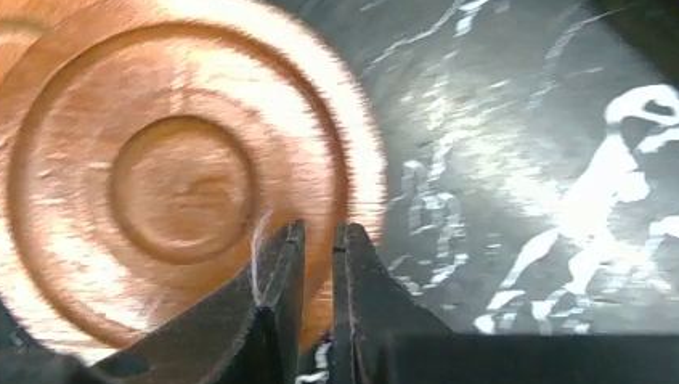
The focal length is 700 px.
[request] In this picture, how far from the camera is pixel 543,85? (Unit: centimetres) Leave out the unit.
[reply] 20.5
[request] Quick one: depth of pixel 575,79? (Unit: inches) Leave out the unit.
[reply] 8.0
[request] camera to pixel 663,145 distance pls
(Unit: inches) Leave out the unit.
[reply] 8.0
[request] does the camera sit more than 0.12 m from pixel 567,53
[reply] yes
